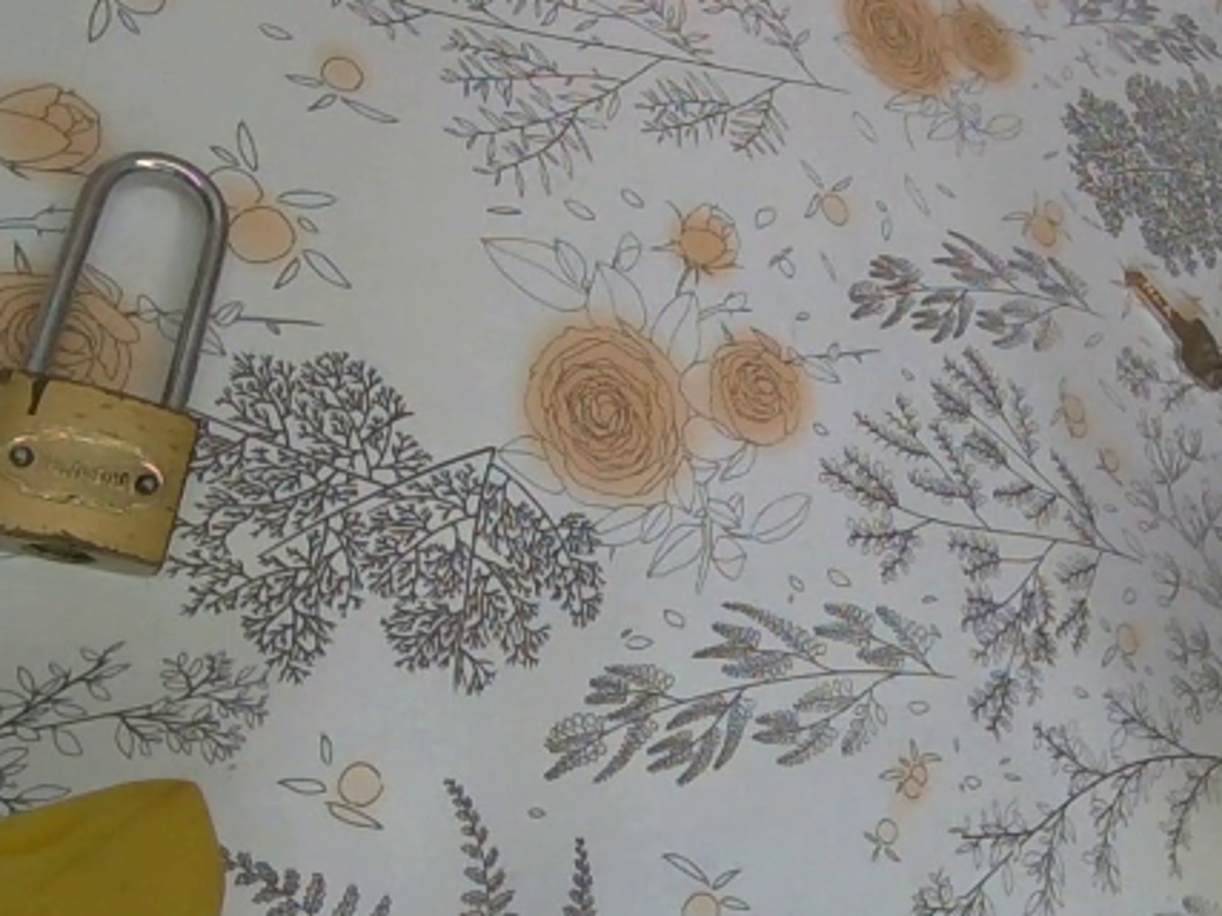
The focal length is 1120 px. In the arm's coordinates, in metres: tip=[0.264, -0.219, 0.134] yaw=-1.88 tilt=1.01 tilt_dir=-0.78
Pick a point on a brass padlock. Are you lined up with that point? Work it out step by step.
Brass padlock: at (72, 479)
Spot straight below the gripper: (322, 858)
Offset right in the image: about -0.048 m
Offset up in the image: about 0.053 m
Image right, in the arm's axes = (cos(yaw), sin(yaw)) = (cos(-1.88), sin(-1.88)) = (-0.304, -0.953)
Image up, in the arm's axes = (-sin(yaw), cos(yaw)) = (0.953, -0.304)
Move = offset right * image right + offset up * image up = -0.048 * (-0.304, -0.953) + 0.053 * (0.953, -0.304) = (0.065, 0.030) m
Target = tip + move = (0.264, -0.219) + (0.065, 0.030) = (0.329, -0.189) m
Length of the move = sqrt(0.065^2 + 0.030^2) = 0.072 m
Lined up (within 0.02 m)? 0.072 >= 0.02, so no
